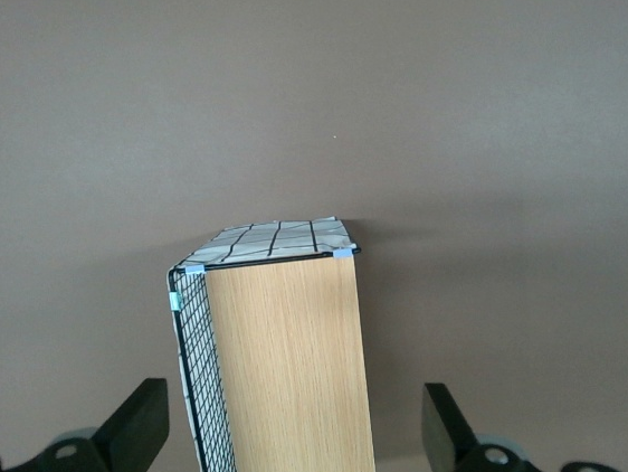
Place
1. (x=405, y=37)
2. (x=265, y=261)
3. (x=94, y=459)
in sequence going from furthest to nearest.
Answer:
(x=405, y=37), (x=265, y=261), (x=94, y=459)

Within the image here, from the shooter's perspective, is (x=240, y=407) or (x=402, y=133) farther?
(x=402, y=133)

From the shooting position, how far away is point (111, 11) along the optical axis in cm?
52.1

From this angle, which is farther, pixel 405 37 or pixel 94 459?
pixel 405 37

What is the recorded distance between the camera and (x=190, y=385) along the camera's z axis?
0.35 metres

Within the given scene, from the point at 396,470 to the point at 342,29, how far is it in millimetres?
589

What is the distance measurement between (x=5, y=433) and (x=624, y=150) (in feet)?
2.95

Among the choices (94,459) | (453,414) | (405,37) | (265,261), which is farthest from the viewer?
(405,37)

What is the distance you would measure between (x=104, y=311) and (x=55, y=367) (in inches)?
4.06

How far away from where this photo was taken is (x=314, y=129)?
1.770ft

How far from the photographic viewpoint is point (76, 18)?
0.52 m

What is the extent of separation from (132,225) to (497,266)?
474mm

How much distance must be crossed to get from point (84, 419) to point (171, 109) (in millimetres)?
437

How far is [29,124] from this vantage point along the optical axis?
1.763 ft

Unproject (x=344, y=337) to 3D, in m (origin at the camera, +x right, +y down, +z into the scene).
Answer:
(0.029, 0.094, 0.398)

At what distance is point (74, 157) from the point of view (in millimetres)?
541

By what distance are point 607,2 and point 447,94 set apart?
219 mm

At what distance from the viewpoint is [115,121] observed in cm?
53.6

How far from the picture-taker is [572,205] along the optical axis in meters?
0.55

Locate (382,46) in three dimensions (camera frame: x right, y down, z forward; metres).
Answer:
(0.083, -0.229, 0.526)

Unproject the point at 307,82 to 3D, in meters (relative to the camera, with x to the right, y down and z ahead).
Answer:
(-0.007, -0.187, 0.532)

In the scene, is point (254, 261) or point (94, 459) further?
point (254, 261)

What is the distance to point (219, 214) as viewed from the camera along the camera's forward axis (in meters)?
0.55
